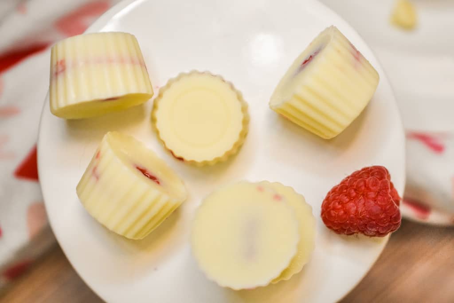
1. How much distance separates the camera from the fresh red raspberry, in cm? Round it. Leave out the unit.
21
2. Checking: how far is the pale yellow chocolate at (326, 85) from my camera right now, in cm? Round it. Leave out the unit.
21
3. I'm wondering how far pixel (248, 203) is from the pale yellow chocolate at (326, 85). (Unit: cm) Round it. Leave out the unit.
4
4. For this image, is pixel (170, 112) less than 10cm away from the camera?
No
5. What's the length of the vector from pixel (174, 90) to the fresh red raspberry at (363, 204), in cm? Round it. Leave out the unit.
7
